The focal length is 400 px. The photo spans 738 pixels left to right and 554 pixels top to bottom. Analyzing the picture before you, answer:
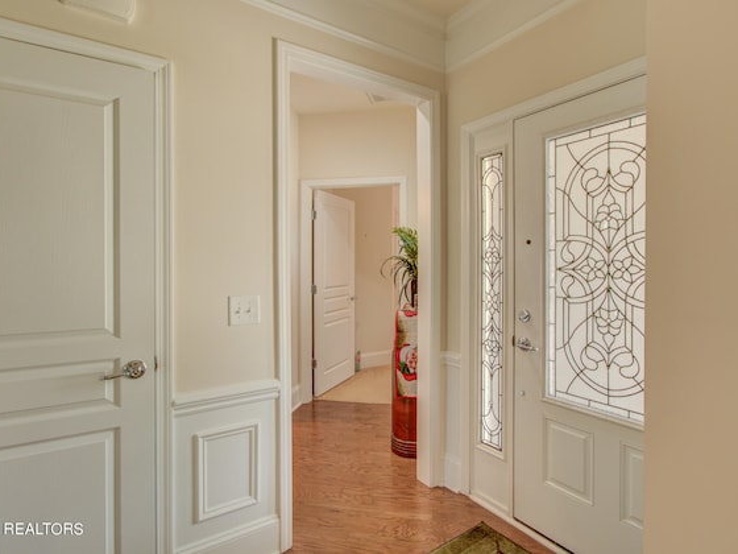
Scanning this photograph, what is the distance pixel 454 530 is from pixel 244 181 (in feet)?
6.66

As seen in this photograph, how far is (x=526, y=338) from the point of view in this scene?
6.68 ft

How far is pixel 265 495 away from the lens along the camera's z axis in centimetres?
192

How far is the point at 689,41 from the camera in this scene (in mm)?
622

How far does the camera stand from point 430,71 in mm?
2471

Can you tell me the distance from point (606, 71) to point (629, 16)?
203 millimetres

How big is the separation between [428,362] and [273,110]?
65.0 inches

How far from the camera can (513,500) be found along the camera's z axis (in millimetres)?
2114

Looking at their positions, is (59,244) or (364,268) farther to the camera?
(364,268)

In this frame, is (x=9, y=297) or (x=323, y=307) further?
(x=323, y=307)

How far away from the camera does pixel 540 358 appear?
1.97 metres

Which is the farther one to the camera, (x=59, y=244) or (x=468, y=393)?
(x=468, y=393)

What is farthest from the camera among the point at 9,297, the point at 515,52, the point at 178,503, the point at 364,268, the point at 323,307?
the point at 364,268

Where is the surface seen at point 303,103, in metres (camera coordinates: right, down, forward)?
(-0.58, -1.57, 3.68)

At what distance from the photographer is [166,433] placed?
1.68 metres

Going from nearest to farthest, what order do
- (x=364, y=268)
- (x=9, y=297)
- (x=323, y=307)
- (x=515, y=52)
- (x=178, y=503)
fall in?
(x=9, y=297)
(x=178, y=503)
(x=515, y=52)
(x=323, y=307)
(x=364, y=268)

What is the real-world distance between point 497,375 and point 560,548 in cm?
84

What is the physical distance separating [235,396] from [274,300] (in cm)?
46

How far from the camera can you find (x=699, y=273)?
62 cm

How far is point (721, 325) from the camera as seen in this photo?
1.93 ft

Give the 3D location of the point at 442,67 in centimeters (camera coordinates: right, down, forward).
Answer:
(47, -132, 252)

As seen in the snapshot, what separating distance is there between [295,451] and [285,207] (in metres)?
1.94

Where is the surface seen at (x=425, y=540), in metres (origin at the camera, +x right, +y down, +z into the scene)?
(0.28, 1.31, 2.00)
